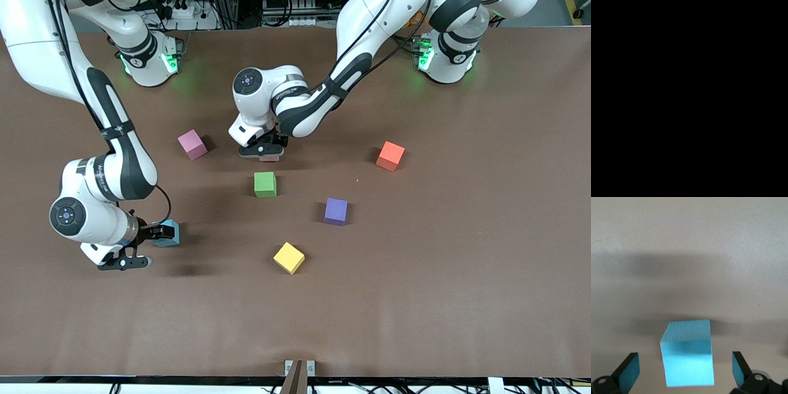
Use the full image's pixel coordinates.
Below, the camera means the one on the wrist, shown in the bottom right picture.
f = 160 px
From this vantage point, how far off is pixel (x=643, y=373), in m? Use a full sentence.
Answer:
Along the camera's viewing axis, pixel (x=643, y=373) is 0.262 metres out.
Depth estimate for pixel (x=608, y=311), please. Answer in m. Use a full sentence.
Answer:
Pixel (x=608, y=311) is at a depth of 0.242 metres.
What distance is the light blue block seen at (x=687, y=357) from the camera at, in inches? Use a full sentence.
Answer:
Looking through the camera, the light blue block seen at (x=687, y=357) is about 6.9 inches away.
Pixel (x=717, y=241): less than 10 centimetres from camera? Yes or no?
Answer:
No.
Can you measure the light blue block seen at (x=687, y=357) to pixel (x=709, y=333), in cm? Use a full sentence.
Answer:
The light blue block seen at (x=687, y=357) and pixel (x=709, y=333) are 3.6 centimetres apart.
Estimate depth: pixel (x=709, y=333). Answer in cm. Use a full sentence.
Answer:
The distance from the camera to pixel (x=709, y=333) is 18.4 centimetres.
